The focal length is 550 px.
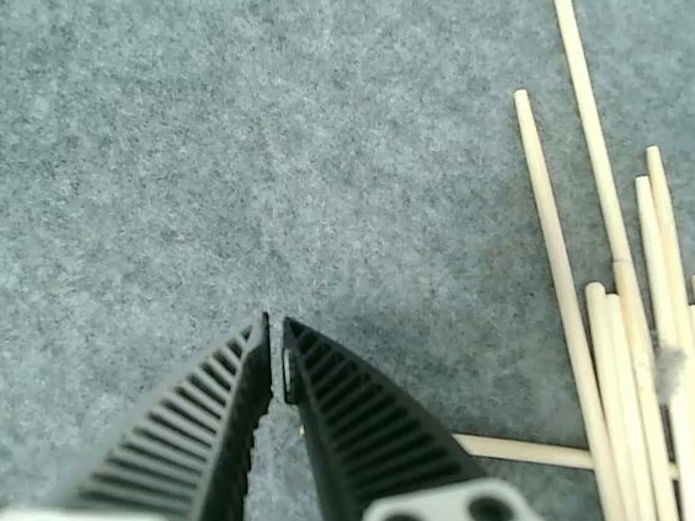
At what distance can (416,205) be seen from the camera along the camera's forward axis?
0.577 ft

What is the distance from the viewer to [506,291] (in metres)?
0.173

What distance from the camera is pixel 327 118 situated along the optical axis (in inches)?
7.04

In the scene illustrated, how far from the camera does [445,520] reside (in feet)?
0.237

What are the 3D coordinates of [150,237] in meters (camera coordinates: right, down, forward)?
(-0.059, -0.007, 0.165)

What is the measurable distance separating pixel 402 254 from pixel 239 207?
0.172 feet

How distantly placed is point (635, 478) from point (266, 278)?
0.120m

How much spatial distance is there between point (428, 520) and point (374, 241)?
107mm

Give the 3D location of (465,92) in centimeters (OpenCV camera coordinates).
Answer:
(3.9, -5.5, 18.6)

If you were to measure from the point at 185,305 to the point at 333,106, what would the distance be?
0.257 feet

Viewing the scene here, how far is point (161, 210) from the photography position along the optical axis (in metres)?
0.166

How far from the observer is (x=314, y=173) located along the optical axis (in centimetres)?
17.4

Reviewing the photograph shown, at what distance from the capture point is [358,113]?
18.0cm

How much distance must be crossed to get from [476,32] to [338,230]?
0.084 metres

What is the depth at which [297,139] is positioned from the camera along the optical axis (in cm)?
17.6

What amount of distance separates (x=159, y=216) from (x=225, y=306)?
3.4cm

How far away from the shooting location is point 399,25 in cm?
18.9

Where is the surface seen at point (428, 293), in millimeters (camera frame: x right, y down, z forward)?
(25, 10, 170)
